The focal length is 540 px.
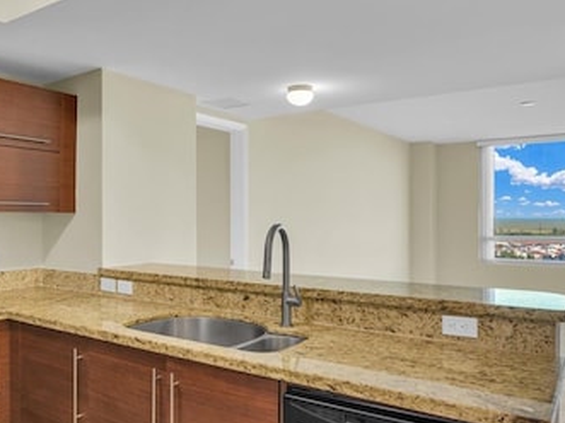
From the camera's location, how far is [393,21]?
254cm

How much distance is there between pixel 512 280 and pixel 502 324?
7229 mm

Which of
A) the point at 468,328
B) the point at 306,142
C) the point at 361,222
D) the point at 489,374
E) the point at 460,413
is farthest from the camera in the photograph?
the point at 361,222

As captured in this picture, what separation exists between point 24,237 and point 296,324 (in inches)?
74.0

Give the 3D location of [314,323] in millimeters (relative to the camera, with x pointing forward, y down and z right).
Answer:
(2433, 489, 128)

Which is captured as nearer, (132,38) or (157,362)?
(157,362)

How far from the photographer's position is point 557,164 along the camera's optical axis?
8.55 meters

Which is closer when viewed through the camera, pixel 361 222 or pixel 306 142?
pixel 306 142

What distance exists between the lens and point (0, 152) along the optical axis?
268cm

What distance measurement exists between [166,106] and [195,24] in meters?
1.19

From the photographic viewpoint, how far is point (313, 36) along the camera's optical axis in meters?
2.69

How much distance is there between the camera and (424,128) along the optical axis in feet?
25.2

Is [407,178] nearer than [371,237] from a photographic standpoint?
No

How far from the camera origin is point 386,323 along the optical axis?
231 centimetres

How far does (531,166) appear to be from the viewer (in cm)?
872

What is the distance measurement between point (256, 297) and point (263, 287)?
0.23 ft

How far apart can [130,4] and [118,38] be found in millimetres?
425

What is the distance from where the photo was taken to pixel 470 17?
8.34 ft

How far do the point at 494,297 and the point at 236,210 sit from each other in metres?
2.80

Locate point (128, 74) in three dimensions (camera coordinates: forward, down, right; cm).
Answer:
(317, -84, -94)

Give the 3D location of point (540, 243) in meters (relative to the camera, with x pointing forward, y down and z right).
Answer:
(8.65, 0.45, 3.70)

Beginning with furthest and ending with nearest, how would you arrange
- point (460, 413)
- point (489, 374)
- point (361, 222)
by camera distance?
point (361, 222) > point (489, 374) > point (460, 413)

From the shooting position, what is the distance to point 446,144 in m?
9.16
